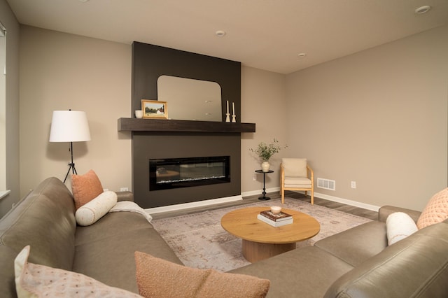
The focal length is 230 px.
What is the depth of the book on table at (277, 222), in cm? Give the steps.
Endpoints: (258, 219), (293, 221)
True size ≈ 33.9 cm
Apparent size = √((293 - 258)² + (221 - 219)²) = 35 px
Depth = focal length · true size / apparent size = 230 · 33.9 / 35 = 222.8 cm
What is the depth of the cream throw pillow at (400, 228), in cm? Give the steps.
Endpoints: (387, 242), (417, 227)
True size ≈ 20.9 cm
Apparent size = √((417 - 387)² + (242 - 227)²) = 34 px
Depth = focal length · true size / apparent size = 230 · 20.9 / 34 = 141.4 cm
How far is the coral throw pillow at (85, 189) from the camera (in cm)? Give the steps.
Endpoints: (72, 174), (81, 206)
True size ≈ 30.6 cm
Apparent size = √((81 - 72)² + (206 - 174)²) = 33 px
Depth = focal length · true size / apparent size = 230 · 30.6 / 33 = 213.3 cm
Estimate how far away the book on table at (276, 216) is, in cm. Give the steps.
Endpoints: (259, 213), (291, 218)
True size ≈ 31.5 cm
Apparent size = √((291 - 259)² + (218 - 213)²) = 32 px
Depth = focal length · true size / apparent size = 230 · 31.5 / 32 = 226.4 cm
